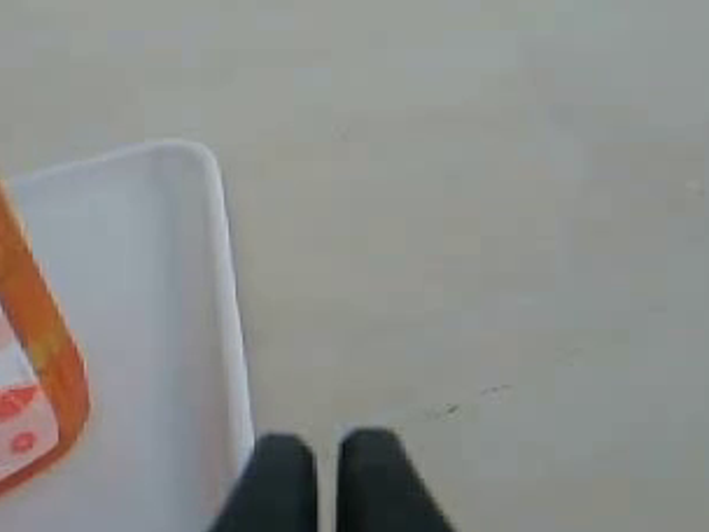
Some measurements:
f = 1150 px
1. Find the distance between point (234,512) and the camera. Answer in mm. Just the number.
98
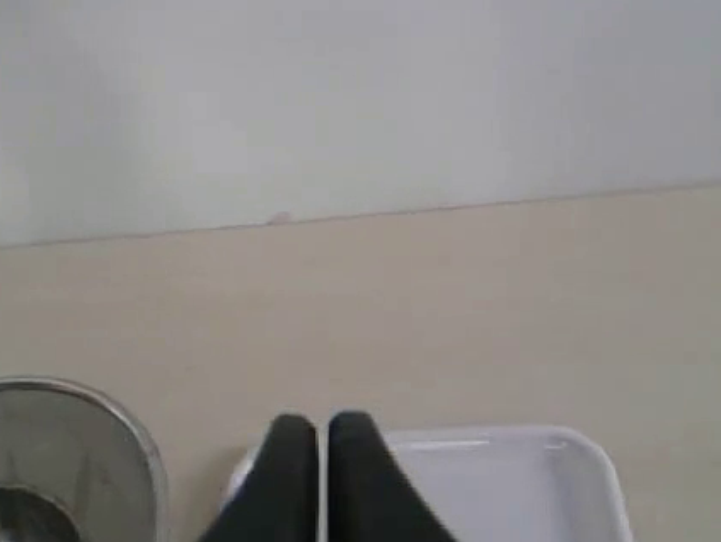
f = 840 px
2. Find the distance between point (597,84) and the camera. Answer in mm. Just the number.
561
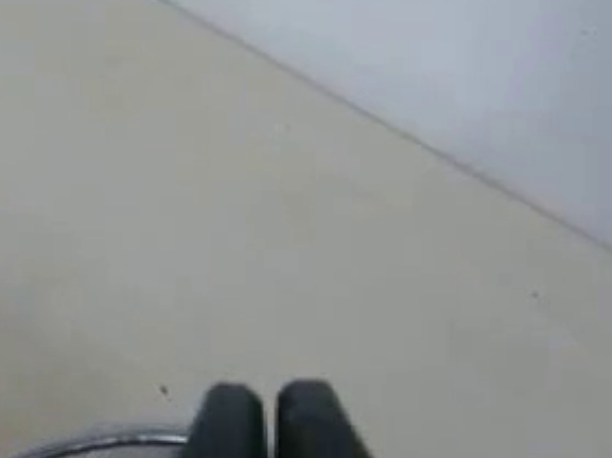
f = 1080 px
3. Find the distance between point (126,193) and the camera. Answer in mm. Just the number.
568
